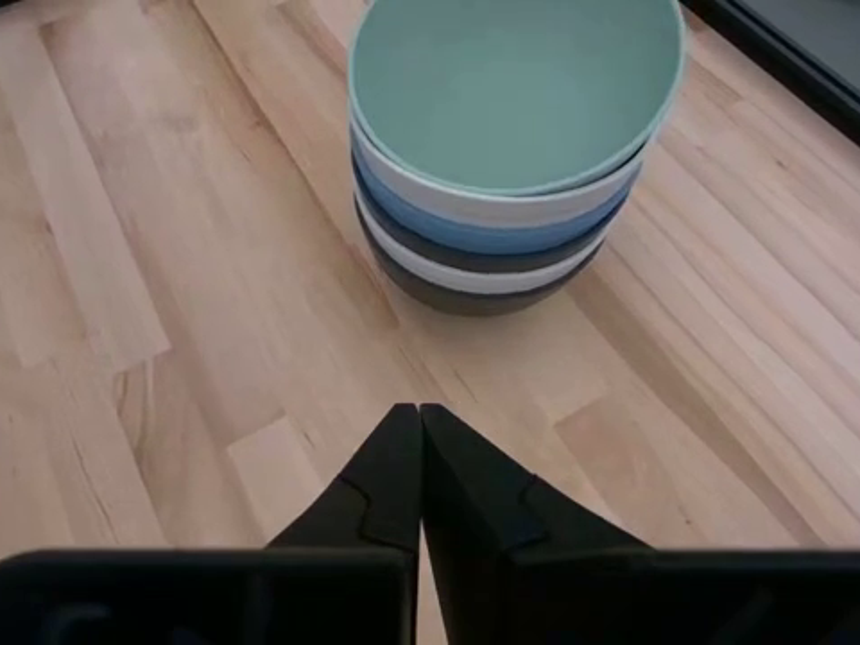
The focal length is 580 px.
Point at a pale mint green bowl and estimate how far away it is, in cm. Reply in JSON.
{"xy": [515, 90], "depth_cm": 30.7}
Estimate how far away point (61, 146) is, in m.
0.461
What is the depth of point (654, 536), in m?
0.324
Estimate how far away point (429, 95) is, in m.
0.303
